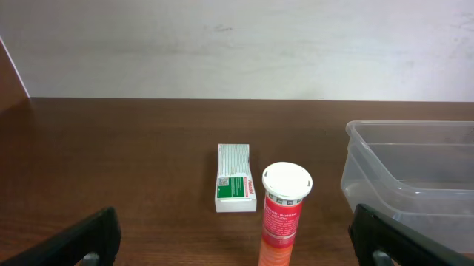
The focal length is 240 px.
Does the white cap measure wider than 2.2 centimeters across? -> Yes.
